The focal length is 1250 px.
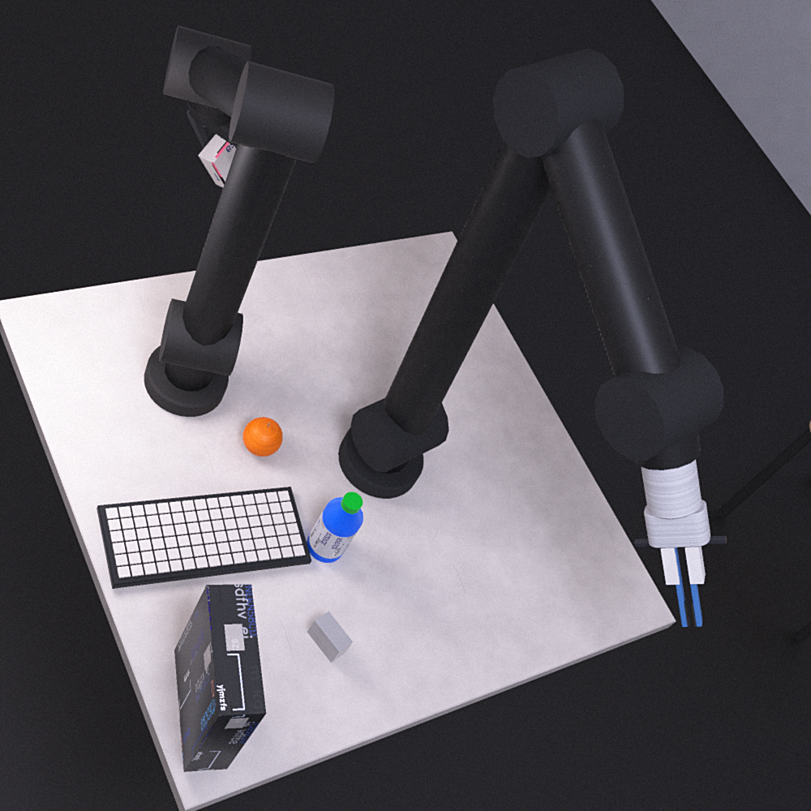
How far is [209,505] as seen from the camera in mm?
1886

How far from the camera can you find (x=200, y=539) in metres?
1.850

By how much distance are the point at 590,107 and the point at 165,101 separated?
7.743 feet

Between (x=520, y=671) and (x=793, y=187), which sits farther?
(x=793, y=187)

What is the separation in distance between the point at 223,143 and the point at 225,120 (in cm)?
14.8

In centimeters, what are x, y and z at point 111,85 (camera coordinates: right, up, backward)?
(-82.8, 90.1, -352.8)

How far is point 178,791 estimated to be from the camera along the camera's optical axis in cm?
165.6

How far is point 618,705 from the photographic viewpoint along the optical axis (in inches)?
117.05

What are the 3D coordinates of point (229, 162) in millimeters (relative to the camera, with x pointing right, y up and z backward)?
(-297, 411, -2120)

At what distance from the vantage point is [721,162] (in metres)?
4.315

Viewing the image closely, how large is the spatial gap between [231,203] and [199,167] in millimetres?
1905

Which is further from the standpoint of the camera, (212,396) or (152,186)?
(152,186)

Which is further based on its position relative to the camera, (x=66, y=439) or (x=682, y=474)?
(x=66, y=439)

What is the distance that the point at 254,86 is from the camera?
1490 mm

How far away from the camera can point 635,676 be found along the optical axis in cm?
303.4

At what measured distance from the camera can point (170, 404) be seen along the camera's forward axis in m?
1.951

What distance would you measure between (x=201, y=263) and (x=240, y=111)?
0.321m

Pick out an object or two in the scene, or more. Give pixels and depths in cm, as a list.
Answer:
- box (219, 678): 153.1 cm
- keyboard (201, 536): 185.6 cm
